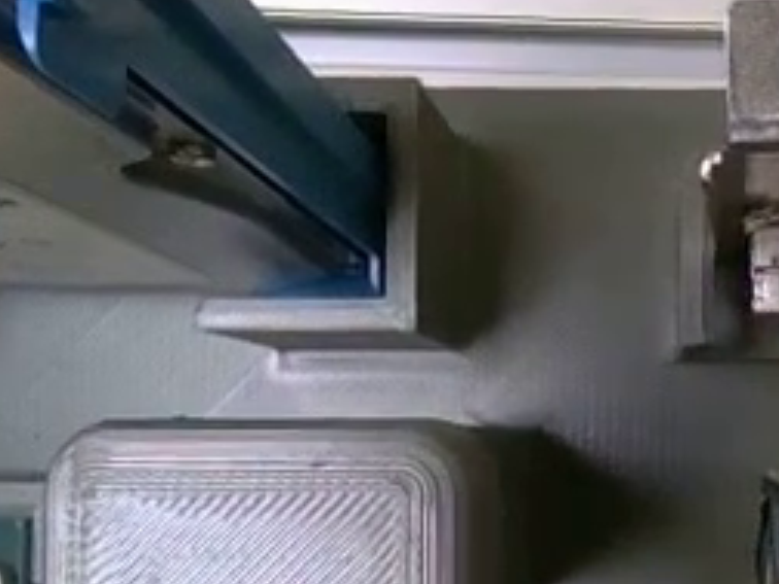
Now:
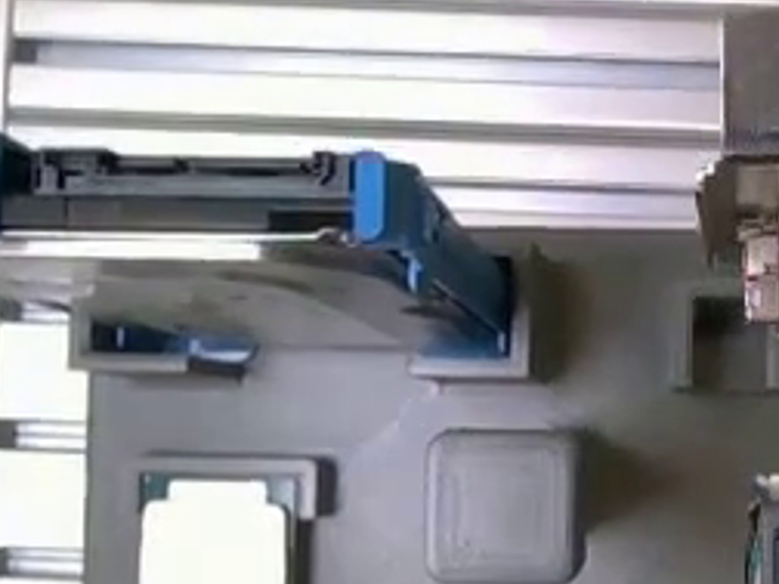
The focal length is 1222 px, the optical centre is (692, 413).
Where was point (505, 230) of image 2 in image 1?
[390, 79]
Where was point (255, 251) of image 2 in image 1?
out of view
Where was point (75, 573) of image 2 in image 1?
out of view
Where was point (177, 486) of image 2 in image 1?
out of view
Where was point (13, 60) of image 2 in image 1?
out of view
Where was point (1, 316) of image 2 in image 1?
out of view
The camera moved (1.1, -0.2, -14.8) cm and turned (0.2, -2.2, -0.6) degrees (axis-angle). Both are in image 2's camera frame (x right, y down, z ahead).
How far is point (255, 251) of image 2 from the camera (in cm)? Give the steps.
Same point in image 1: out of view, so can't triangulate
Depth by eye ~ 22.2 cm
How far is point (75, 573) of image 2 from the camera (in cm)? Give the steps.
Same point in image 1: out of view, so can't triangulate
Depth by eye ~ 37.5 cm
